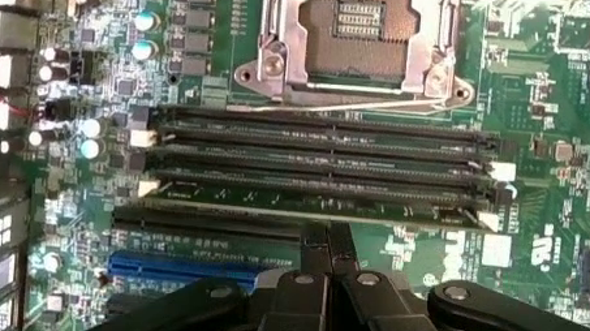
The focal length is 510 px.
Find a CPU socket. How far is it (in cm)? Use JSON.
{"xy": [360, 20], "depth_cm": 21.9}
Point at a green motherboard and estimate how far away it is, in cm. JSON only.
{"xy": [565, 5], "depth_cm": 21.4}
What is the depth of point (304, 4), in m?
0.219
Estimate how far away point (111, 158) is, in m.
0.230
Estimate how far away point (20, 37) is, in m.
0.219
